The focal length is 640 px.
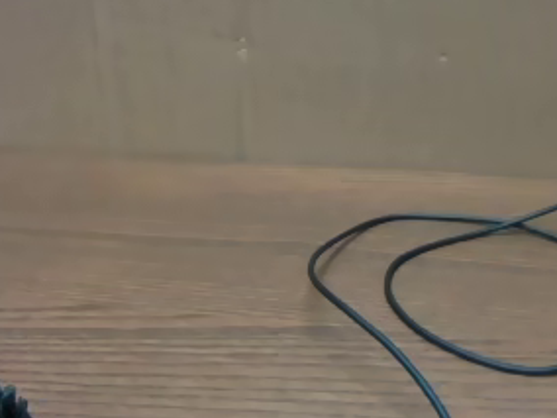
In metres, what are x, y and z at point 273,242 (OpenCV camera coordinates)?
(-0.002, 0.026, 0.509)

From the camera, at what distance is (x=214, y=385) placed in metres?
0.37

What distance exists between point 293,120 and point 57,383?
1.120 ft

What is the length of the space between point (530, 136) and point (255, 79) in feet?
0.88

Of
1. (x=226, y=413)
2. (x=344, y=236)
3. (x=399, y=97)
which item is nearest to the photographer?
(x=226, y=413)

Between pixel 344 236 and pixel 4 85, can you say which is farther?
pixel 4 85

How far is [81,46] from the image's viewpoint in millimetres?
645

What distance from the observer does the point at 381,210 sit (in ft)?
1.80

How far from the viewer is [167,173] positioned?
636 mm

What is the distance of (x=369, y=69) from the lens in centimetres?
59.0

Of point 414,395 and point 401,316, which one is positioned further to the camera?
point 401,316

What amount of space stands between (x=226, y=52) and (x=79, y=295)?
27.6 centimetres

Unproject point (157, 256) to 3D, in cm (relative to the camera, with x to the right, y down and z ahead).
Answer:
(-9.1, 3.6, 49.9)

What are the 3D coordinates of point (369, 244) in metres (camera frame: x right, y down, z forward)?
(0.073, 0.028, 0.499)

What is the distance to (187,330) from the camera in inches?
16.35

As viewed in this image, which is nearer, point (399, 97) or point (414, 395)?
point (414, 395)

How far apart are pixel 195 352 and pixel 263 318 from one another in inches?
2.01

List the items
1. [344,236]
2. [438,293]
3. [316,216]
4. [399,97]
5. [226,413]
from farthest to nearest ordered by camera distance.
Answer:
[399,97] > [316,216] > [344,236] > [438,293] > [226,413]

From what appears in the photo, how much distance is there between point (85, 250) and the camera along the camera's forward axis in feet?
1.68

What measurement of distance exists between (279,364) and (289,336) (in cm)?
2.6

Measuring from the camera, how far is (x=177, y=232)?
52.9 centimetres

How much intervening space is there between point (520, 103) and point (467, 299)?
0.767 feet

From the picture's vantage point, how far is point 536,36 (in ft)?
1.78
